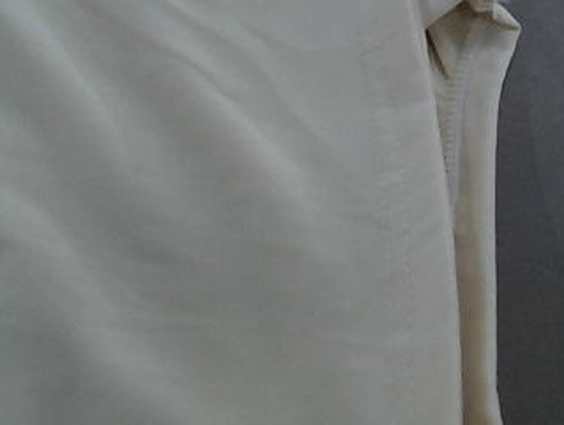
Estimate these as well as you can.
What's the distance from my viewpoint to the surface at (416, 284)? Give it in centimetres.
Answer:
21.9 cm
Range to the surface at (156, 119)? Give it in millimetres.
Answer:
262 mm
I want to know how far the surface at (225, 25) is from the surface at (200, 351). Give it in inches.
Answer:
4.2 in
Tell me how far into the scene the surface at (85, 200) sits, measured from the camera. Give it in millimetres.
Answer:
261 mm
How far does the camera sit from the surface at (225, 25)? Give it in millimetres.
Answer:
272 mm
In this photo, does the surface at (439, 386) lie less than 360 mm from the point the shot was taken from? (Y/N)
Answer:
Y
